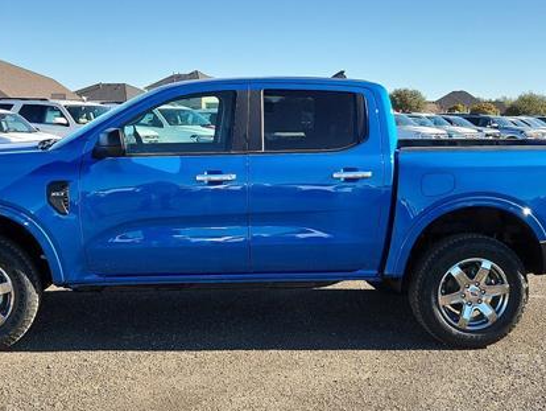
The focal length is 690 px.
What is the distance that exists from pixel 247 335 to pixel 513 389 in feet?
6.37

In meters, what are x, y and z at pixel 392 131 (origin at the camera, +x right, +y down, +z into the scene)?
(0.88, -0.54, 5.12)

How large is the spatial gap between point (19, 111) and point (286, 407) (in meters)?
16.6

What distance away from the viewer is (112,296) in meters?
6.29

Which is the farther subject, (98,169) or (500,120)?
(500,120)

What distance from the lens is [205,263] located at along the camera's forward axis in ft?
16.1

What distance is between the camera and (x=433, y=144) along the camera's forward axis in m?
5.80

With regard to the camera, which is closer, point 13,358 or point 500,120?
point 13,358

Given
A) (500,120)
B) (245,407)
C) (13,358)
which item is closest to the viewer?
(245,407)

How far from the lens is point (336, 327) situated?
552 cm

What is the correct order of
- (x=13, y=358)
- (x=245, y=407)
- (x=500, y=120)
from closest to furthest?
1. (x=245, y=407)
2. (x=13, y=358)
3. (x=500, y=120)

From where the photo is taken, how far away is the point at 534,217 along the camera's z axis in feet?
16.8

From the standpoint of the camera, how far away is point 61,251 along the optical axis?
186 inches

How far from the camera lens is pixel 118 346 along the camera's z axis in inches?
195

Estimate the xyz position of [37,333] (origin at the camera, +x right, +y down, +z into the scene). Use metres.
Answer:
(-1.82, 0.99, 5.21)

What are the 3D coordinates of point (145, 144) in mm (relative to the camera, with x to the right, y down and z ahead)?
(-916, -436, 4910)

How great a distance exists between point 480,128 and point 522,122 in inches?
329

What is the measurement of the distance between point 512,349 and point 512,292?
0.42m

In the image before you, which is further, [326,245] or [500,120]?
[500,120]

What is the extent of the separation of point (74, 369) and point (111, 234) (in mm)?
947

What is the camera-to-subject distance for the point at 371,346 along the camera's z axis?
5065 millimetres

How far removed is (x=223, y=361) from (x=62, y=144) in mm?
1904

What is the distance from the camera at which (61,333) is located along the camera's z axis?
17.1ft
